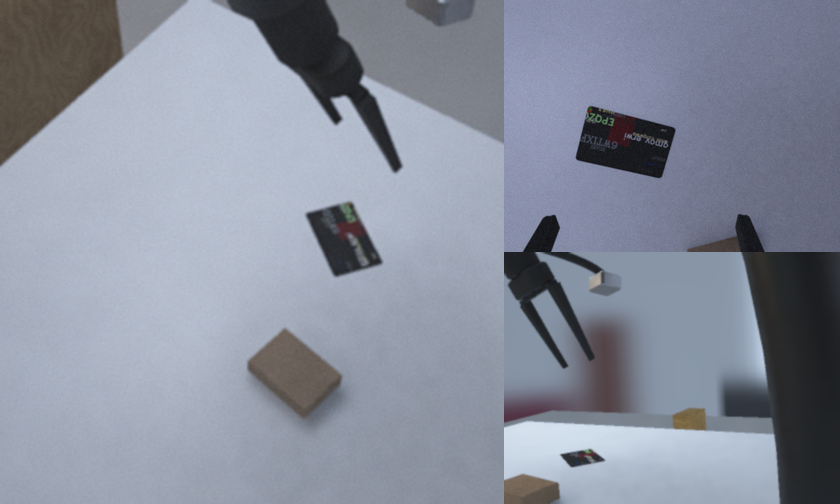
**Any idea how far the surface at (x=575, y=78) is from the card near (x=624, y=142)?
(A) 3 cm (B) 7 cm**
B

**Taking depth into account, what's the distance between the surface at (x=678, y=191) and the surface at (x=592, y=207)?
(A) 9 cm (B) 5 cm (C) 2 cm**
A

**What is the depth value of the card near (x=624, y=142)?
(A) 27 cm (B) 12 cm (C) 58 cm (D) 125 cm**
A

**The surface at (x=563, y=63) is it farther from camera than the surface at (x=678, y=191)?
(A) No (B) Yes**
A

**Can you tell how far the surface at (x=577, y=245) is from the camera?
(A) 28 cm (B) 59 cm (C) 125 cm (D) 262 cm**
A

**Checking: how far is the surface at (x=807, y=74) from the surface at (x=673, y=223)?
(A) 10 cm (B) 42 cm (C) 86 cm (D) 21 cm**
D

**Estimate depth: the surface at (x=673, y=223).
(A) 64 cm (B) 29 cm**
B

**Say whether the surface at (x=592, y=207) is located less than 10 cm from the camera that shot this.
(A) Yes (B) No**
B

